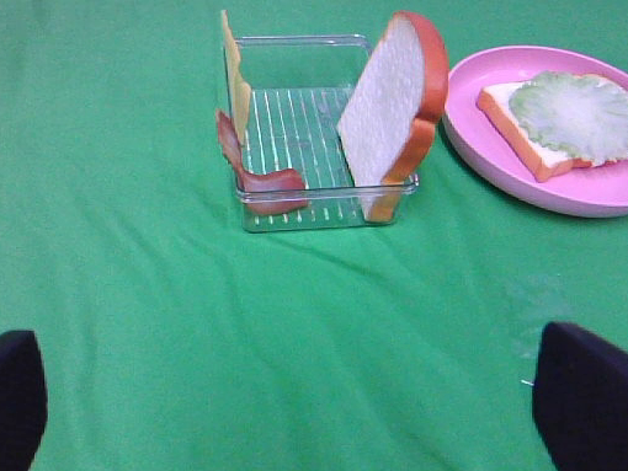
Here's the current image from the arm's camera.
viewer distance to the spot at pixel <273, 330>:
16.2 in
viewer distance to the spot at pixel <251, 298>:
16.7 in
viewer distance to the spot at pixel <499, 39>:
25.8 in
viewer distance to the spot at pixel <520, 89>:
21.9 in
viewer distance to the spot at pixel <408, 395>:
15.5 in
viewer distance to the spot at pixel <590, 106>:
21.4 in
